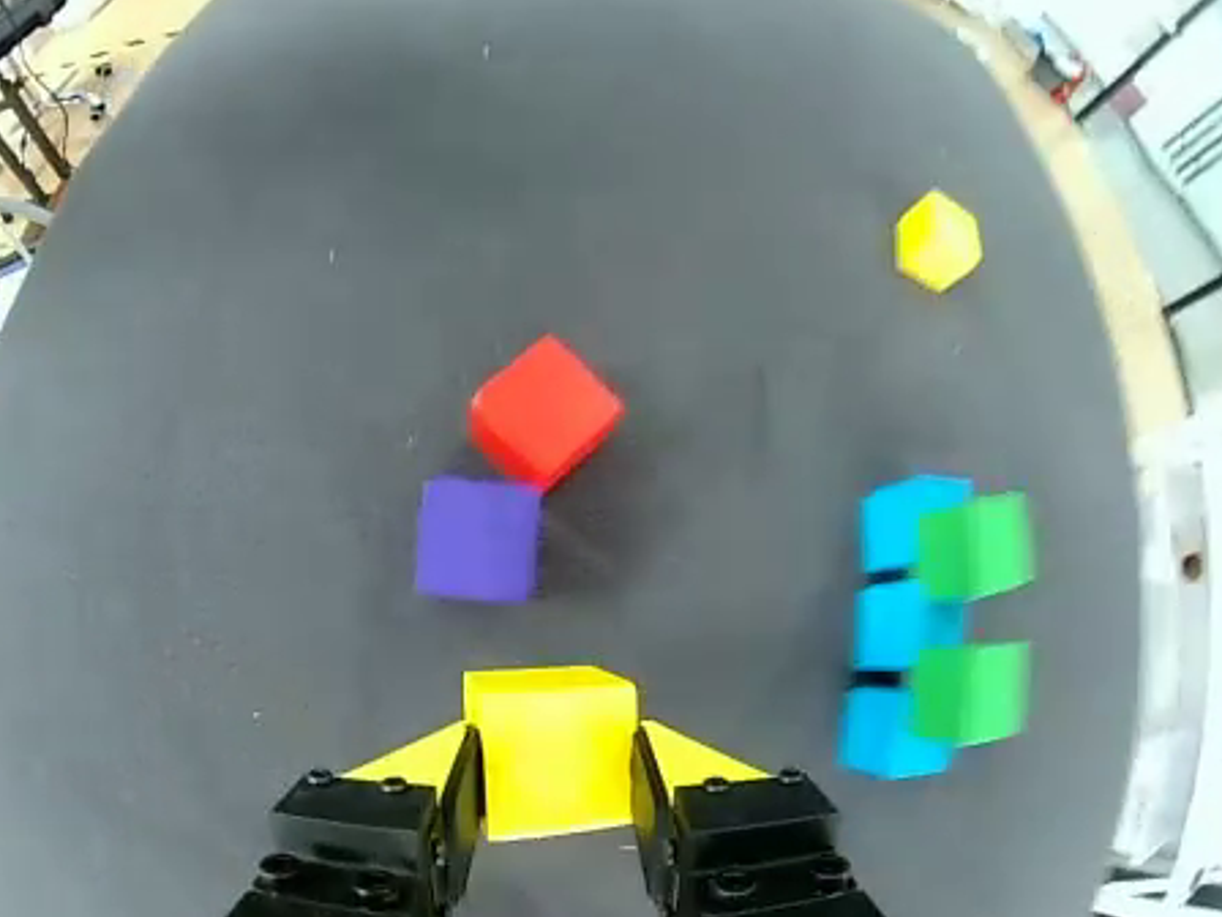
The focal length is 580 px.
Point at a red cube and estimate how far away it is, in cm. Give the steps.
Location: (544, 410)
Opposite edges: (499, 374), (582, 457)
Size in pixels = √((582 - 499)² + (457 - 374)²) = 117 px
Physical size ≈ 3.2 cm
Depth = focal length · physical size / size in pixels = 580 · 3.2 / 117 = 15.9 cm
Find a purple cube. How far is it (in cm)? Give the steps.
Location: (478, 525)
Opposite edges: (417, 536), (537, 544)
Size in pixels = √((537 - 417)² + (544 - 536)²) = 120 px
Physical size ≈ 3.0 cm
Depth = focal length · physical size / size in pixels = 580 · 3.0 / 120 = 14.5 cm
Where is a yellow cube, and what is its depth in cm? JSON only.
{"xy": [936, 246], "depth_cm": 21.2}
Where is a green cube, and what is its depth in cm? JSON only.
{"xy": [969, 689], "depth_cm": 13.7}
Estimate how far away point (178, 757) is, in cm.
14.4
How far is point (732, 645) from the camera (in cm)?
18.3
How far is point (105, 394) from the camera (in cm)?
15.7
